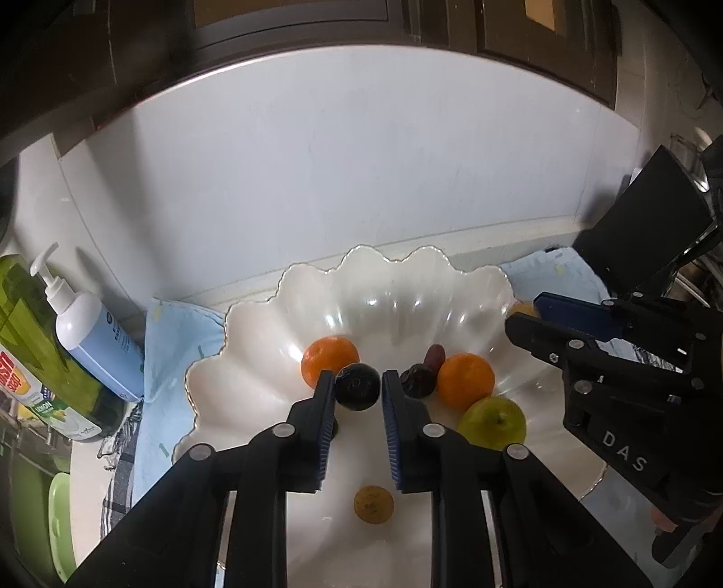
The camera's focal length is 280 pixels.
* **est. distance the dark round fruit at column 356, row 386 to the spot at column 346, row 398:** 0.3 inches
* **3D distance between the white scalloped bowl at column 253, row 343 and the spot at column 512, row 432:** 7.8 inches
* **proximity winner the dark round fruit at column 356, row 386 vs the small brown fruit at column 372, row 504:** The dark round fruit
* **camera depth of the green apple at column 492, row 423:** 5.7 inches
